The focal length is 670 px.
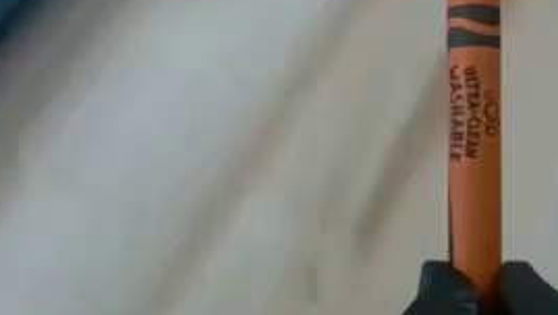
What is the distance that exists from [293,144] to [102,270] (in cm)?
6.8

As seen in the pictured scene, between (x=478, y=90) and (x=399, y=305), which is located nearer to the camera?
(x=478, y=90)

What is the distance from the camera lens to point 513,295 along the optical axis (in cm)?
8.5

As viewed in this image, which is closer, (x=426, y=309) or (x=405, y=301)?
(x=426, y=309)

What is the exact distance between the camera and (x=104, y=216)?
8.60 inches

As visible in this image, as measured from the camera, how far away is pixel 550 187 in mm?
195

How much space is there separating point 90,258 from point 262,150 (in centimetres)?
6.0

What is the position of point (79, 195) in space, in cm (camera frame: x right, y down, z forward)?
(-5.9, 1.2, 22.3)

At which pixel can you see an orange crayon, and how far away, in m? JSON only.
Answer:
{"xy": [473, 115], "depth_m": 0.095}

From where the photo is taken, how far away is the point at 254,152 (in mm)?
217

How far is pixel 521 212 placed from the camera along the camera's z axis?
0.194 metres

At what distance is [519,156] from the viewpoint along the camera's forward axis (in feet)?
0.656

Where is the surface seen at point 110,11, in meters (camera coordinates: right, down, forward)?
(-0.055, -0.049, 0.245)

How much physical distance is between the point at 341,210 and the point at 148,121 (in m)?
0.069

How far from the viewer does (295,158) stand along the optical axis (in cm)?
21.4

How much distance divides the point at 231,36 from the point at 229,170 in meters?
0.048

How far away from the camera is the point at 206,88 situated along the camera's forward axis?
228 mm

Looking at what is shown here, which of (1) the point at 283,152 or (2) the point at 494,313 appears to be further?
(1) the point at 283,152
